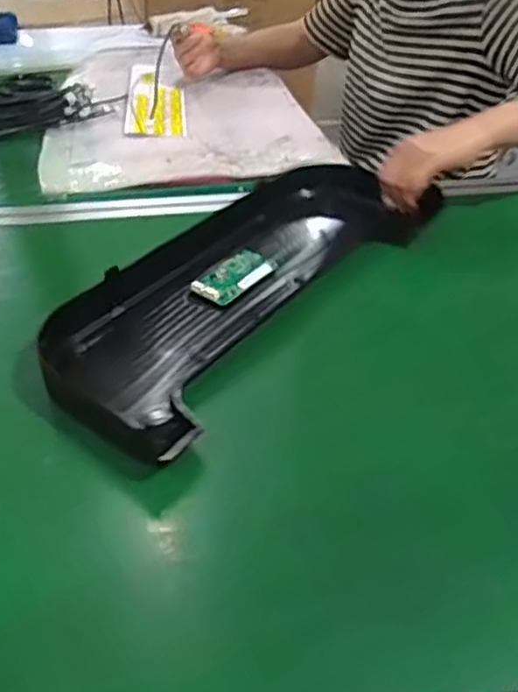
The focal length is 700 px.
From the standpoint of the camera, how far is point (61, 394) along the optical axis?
1.913ft

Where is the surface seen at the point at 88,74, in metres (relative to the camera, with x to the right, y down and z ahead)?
(-0.302, -0.482, 1.196)

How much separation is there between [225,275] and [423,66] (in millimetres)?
594

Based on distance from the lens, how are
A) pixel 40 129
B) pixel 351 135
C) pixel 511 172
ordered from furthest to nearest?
pixel 511 172 > pixel 351 135 > pixel 40 129

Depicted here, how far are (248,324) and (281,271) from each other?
0.311ft

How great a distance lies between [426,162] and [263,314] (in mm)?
266

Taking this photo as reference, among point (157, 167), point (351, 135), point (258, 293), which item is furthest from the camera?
point (351, 135)

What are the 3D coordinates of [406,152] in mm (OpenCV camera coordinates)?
(171, -224, 801)

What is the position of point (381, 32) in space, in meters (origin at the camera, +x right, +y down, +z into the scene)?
(0.202, -0.517, 1.127)

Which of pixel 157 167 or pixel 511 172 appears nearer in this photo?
pixel 157 167

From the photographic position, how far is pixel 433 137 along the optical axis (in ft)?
2.572

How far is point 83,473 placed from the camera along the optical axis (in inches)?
22.07

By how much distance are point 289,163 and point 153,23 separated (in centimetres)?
69.2

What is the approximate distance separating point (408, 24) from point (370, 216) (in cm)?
42.3

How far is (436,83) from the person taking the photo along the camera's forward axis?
1085mm

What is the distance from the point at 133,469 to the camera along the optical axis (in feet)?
1.801

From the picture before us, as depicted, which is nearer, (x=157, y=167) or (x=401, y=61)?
(x=157, y=167)

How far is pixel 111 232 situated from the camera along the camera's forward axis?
83.6 cm

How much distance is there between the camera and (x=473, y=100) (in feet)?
3.442

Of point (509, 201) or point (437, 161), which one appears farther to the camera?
point (509, 201)

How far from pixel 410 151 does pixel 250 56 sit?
68.9cm

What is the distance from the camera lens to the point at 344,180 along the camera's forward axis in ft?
2.838

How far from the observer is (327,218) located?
2.775 ft
